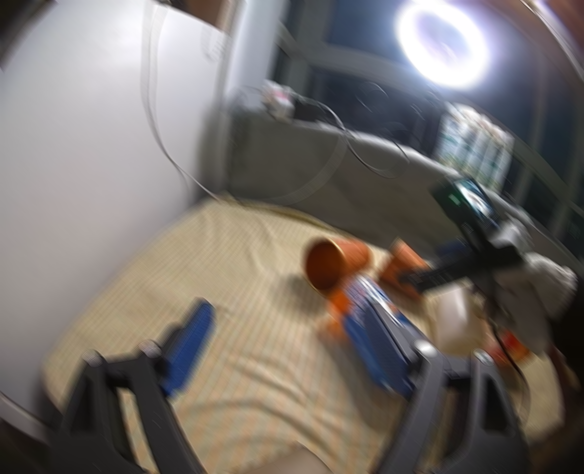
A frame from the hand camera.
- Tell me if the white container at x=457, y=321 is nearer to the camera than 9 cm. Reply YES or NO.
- NO
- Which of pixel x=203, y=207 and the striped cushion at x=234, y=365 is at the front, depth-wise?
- the striped cushion at x=234, y=365
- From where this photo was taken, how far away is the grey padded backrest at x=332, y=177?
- roughly 44.0 cm
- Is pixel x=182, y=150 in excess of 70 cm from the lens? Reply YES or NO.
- NO
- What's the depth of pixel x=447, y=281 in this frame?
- roughly 18.5 cm
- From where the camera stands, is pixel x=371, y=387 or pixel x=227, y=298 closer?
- pixel x=371, y=387
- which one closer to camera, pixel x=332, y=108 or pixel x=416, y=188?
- pixel x=416, y=188
